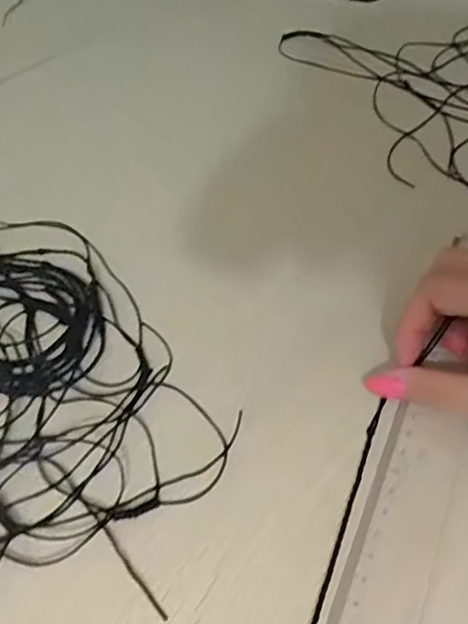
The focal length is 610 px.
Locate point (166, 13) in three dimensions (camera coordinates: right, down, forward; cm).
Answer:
(-6.4, -28.4, 58.9)

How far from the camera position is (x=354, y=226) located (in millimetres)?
386

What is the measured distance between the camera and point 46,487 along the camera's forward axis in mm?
266

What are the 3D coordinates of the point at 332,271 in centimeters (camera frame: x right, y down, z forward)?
(5.9, -2.4, 36.6)

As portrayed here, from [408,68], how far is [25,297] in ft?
1.128

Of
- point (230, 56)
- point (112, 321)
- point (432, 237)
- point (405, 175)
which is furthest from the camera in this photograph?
point (230, 56)

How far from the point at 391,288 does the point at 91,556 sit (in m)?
0.208

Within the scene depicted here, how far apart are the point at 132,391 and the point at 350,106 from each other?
27.7 centimetres

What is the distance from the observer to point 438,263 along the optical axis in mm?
286

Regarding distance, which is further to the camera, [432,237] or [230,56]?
[230,56]

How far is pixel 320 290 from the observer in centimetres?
35.5

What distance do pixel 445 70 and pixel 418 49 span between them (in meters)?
0.033

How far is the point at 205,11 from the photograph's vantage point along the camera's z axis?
0.574m

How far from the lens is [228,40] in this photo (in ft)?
1.791

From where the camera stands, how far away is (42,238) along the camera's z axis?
14.52 inches

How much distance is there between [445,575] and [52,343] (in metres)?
0.214

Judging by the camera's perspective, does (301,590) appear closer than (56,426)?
Yes

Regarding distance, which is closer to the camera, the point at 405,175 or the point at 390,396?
the point at 390,396

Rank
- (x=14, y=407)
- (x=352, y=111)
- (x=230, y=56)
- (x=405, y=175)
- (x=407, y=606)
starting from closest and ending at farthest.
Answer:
(x=407, y=606), (x=14, y=407), (x=405, y=175), (x=352, y=111), (x=230, y=56)

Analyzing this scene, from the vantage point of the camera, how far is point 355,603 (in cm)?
23.4

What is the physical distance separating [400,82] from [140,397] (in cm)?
32.7

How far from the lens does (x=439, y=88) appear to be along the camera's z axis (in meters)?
0.465

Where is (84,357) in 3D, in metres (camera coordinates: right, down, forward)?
(-0.076, 0.023, 0.309)
